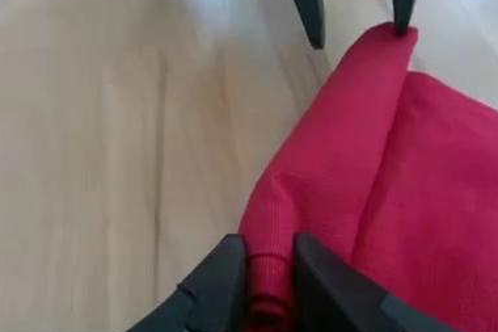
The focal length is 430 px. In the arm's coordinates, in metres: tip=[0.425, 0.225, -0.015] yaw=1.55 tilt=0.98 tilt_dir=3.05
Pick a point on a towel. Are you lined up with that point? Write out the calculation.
Towel: at (488, 226)
Spot straight below the gripper: (271, 248)
Offset right in the image ≈ 0.066 m
Offset up in the image ≈ 0.012 m
Image right, in the arm's axes = (cos(yaw), sin(yaw)) = (cos(1.55), sin(1.55)) = (0.021, 1.000)
Image up, in the arm's axes = (-sin(yaw), cos(yaw)) = (-1.000, 0.021)
Move = offset right × image right + offset up × image up = 0.066 × (0.021, 1.000) + 0.012 × (-1.000, 0.021) = (-0.011, 0.066) m
Target = tip + move = (0.425, 0.225) + (-0.011, 0.066) = (0.414, 0.291) m
Distance to move = √((-0.011)² + 0.066²) = 0.067 m
Lined up (within 0.02 m)? 0.067 ≥ 0.02, so no
